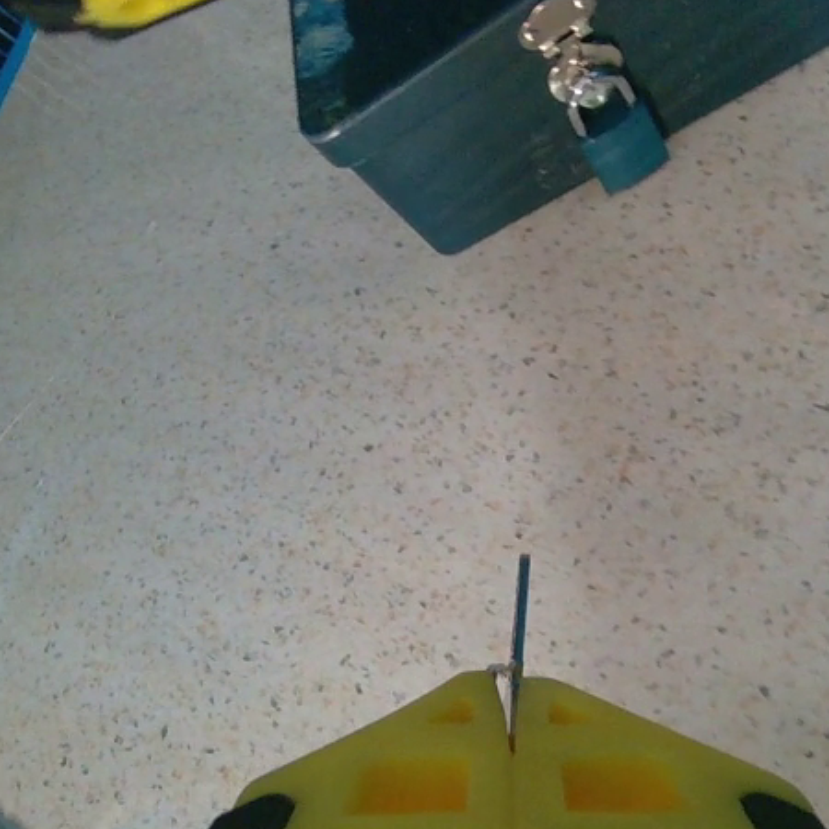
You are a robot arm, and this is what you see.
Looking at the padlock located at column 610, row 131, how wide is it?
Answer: 2.5 cm
